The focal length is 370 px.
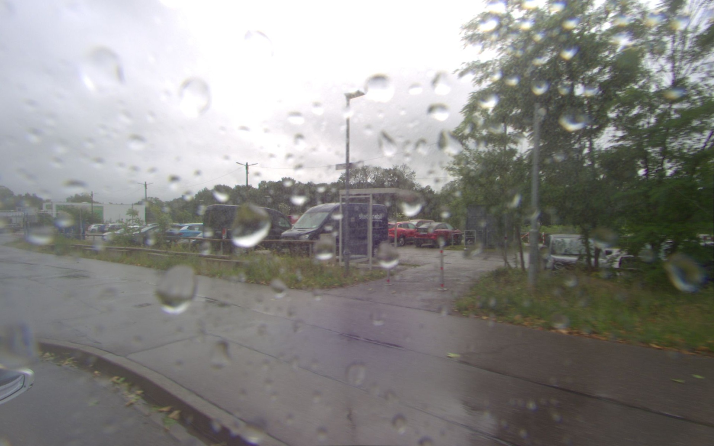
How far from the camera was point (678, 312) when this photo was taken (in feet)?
16.0

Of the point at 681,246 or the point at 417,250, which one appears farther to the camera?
the point at 417,250

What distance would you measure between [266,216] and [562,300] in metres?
15.2

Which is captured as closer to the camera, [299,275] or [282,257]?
[299,275]

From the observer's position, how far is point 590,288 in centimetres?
622

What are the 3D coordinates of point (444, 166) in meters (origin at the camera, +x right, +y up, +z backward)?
(2.89, 2.01, -12.05)

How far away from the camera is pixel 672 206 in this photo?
20.3ft

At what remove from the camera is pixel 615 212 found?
27.0 feet

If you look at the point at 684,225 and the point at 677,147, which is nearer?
the point at 684,225

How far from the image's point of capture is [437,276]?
1031cm

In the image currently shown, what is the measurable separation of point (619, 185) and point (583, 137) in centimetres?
147

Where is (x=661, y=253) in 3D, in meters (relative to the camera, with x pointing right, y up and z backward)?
(6.03, -0.45, -7.23)

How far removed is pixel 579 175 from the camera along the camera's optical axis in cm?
813

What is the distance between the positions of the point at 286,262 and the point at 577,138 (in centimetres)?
798

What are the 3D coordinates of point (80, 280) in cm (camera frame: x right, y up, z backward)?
(-692, -122, -913)

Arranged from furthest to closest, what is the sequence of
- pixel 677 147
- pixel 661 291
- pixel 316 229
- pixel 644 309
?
pixel 316 229, pixel 677 147, pixel 661 291, pixel 644 309

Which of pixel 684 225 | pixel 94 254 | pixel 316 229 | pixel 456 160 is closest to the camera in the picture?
pixel 684 225

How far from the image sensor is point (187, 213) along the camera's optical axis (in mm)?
51696

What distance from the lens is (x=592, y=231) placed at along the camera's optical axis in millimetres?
8021

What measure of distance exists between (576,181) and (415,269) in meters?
5.45

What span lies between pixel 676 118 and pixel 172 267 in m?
12.5

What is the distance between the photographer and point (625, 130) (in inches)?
289

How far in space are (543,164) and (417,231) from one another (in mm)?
15563
